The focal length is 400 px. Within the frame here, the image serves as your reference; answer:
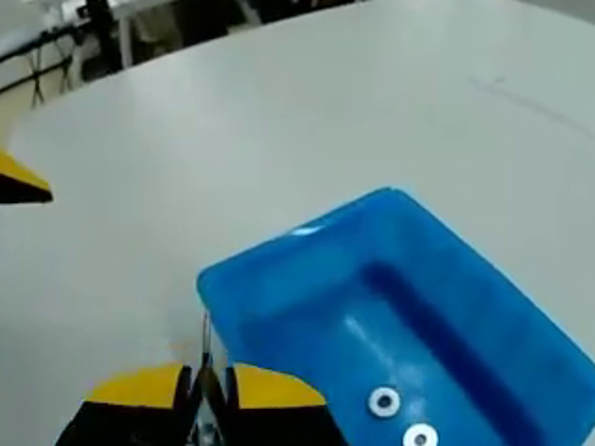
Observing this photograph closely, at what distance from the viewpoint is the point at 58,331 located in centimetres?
22.0

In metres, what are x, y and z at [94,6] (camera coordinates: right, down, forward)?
(-0.428, -0.475, 0.686)

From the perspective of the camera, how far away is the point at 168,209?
30.9 centimetres

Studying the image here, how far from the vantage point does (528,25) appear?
0.624 meters

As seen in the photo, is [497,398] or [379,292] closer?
[497,398]

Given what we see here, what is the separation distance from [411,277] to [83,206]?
0.928 ft

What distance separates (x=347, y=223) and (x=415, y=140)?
0.580ft

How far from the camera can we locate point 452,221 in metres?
0.274

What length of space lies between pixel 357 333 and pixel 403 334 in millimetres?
26

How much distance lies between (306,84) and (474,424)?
0.415 meters

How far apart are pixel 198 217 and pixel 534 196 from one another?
272 mm

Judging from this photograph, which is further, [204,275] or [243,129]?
[243,129]

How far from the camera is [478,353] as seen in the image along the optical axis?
185 mm

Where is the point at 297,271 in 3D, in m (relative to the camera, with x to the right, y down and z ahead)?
(0.000, 0.026, 0.213)

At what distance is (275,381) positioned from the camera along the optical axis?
0.097 m

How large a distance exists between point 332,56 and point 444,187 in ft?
1.060

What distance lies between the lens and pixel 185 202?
1.031ft

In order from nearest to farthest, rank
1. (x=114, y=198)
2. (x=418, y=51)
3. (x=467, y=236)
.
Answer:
(x=467, y=236)
(x=114, y=198)
(x=418, y=51)

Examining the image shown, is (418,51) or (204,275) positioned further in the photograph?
(418,51)

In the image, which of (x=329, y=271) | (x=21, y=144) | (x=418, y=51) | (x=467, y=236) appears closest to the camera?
(x=329, y=271)

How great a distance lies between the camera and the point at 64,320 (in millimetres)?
227

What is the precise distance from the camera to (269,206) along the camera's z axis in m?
0.303

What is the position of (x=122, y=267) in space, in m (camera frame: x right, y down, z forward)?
(-0.124, 0.035, 0.263)
